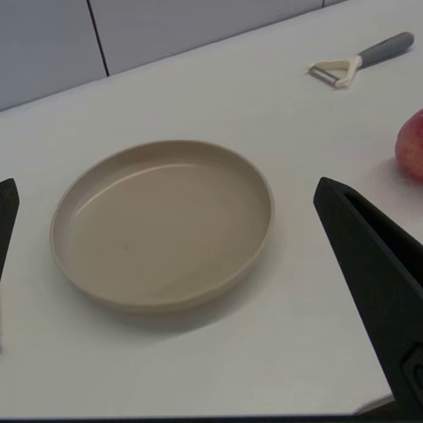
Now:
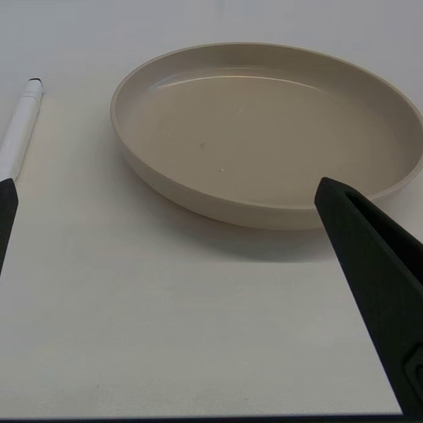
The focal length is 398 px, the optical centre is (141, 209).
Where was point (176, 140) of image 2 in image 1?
[106, 250]
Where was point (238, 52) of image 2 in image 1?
[131, 156]
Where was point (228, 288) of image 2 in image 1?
[168, 363]
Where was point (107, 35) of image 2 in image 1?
[27, 155]
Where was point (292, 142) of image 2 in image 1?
[188, 223]
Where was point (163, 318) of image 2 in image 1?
[131, 401]
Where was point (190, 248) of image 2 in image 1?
[137, 340]
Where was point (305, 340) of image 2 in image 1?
[223, 384]
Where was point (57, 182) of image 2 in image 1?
[30, 316]
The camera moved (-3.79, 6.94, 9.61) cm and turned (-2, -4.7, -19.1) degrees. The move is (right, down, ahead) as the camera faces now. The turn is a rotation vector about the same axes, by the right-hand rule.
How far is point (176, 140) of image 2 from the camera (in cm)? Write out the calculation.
Same point in image 1: (106, 250)
Lens distortion: small
Without the rotation = (106, 250) rotated by (2, 4.7, 19.1) degrees = (129, 228)
Parallax in y = 228 − 140 = 88 px
Pixels from centre = 228 − 209 = 19 px
Depth = (focal length × move down − pixels from centre × move ahead) ÷ parallax = (398 × 6.94 − 19 × 9.61) ÷ 88 = (2762.12 − 182.59) ÷ 88 = 2579.53 ÷ 88 = 29.3 cm
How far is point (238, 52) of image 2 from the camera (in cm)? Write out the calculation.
Same point in image 1: (131, 156)
Lens distortion: small
Without the rotation = (131, 156) rotated by (2, 4.7, 19.1) degrees = (183, 147)
Parallax in y = 147 − 52 = 95 px
Pixels from centre = 147 − 209 = -62 px
Depth = (focal length × move down − pixels from centre × move ahead) ÷ parallax = (398 × 6.94 − (-62) × 9.61) ÷ 95 = (2762.12 − (-595.82)) ÷ 95 = 3357.94 ÷ 95 = 35.3 cm
